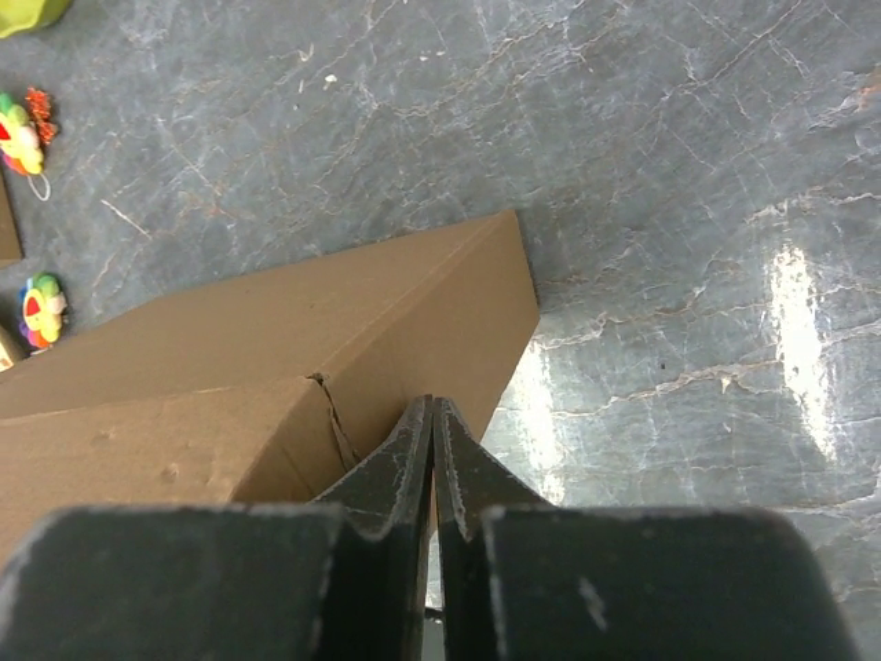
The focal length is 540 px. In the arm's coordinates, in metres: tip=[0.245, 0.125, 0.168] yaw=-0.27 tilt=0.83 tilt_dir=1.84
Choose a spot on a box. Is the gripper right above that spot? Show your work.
Box: at (245, 389)
Going straight down, the gripper lands at: (431, 407)
Gap right in the image: about -0.024 m
Gap up in the image: about 0.013 m
Image right, in the arm's axes = (cos(yaw), sin(yaw)) = (cos(-0.27), sin(-0.27)) = (0.964, -0.267)
Image up, in the arm's axes = (-sin(yaw), cos(yaw)) = (0.267, 0.964)
Move = gap right * image right + gap up * image up = -0.024 * (0.964, -0.267) + 0.013 * (0.267, 0.964) = (-0.020, 0.019) m
Goal = tip + move = (0.245, 0.125) + (-0.020, 0.019) = (0.225, 0.144) m
Distance to move = sqrt((-0.020)^2 + 0.019^2) = 0.028 m
Lined up (within 0.02 m)? 0.028 >= 0.02, so no
